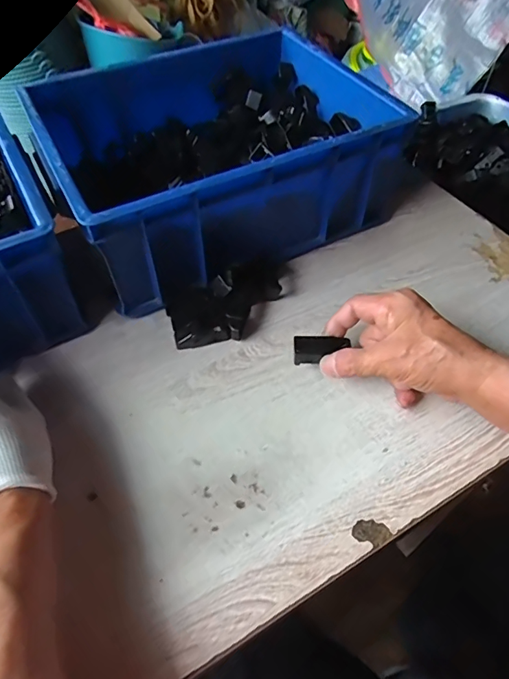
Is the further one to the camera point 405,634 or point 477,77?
point 477,77

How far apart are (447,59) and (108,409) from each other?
1298 millimetres

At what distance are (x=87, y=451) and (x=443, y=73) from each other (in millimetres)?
1342

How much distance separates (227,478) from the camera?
37.0 centimetres

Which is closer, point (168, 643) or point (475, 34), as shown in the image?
point (168, 643)

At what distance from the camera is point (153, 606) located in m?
0.313

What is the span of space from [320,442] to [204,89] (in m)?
0.456

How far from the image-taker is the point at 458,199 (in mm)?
577

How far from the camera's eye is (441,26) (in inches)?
47.02

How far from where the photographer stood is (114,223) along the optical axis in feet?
1.235

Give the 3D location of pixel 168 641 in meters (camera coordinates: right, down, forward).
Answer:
(-0.055, 0.193, 0.301)

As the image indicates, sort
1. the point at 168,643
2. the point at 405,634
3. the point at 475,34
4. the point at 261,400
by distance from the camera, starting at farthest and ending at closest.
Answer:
1. the point at 475,34
2. the point at 405,634
3. the point at 261,400
4. the point at 168,643

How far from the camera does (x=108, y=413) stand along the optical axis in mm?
398

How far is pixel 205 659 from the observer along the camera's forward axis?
0.298 metres

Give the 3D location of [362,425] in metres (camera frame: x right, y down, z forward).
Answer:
(0.091, 0.073, 0.398)

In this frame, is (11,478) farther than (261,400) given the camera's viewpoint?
No

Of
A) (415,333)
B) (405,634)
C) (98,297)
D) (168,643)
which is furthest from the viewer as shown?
(405,634)

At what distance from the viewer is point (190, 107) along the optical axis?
59.5 cm

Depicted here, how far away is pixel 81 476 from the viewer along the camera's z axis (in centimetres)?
36.4

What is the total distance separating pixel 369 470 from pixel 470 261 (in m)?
0.279

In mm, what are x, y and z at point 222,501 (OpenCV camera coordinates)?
(-24, 123, 359)

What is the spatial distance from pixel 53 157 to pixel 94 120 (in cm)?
17.6
